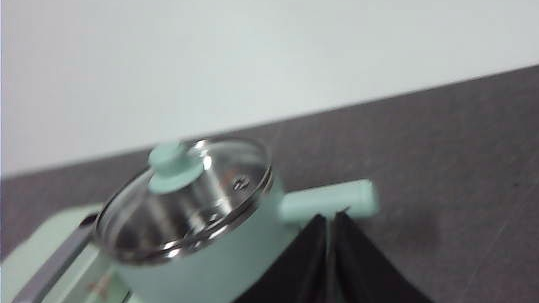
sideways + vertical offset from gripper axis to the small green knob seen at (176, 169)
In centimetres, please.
Aligning the claw with the small green knob seen at (176, 169) in the gripper frame takes 12.7 cm left and 10.3 cm down.
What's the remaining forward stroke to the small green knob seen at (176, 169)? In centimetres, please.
The small green knob seen at (176, 169) is 23.4 cm ahead.
